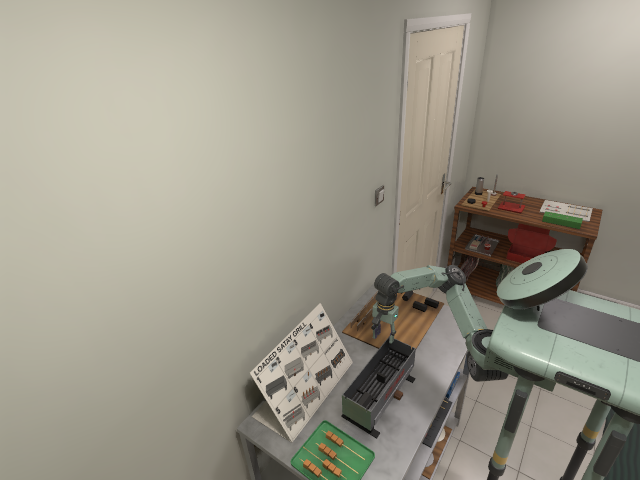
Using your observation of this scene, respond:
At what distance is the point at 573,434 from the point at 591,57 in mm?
2258

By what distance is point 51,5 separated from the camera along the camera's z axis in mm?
664

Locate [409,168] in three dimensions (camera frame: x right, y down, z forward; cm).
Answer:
(51.0, -40.8, 219.1)

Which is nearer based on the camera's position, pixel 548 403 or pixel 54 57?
pixel 54 57

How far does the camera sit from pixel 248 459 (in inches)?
58.51

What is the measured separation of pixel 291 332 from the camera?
143.9cm

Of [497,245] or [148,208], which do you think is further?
[497,245]

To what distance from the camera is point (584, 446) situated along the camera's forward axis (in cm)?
140.6

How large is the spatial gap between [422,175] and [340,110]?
1.08m

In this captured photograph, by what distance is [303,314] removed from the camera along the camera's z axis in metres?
1.62

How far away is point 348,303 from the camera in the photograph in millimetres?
1960

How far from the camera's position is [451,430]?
211.0 cm

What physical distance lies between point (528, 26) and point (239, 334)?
2670 millimetres

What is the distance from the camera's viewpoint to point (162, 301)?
39.93 inches

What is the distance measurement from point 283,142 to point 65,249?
0.69 metres

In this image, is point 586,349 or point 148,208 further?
point 586,349

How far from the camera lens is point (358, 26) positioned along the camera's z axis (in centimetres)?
141.4

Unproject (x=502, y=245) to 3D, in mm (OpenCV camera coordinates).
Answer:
(1453, 44, 3059)

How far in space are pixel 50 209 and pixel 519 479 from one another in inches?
91.69

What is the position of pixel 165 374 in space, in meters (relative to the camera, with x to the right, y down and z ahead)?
(-0.437, 0.381, 1.087)

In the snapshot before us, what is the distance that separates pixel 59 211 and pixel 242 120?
1.701 ft

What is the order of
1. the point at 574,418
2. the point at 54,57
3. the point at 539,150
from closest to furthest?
the point at 54,57 < the point at 574,418 < the point at 539,150

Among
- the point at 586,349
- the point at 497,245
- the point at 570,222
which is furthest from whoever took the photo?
the point at 497,245
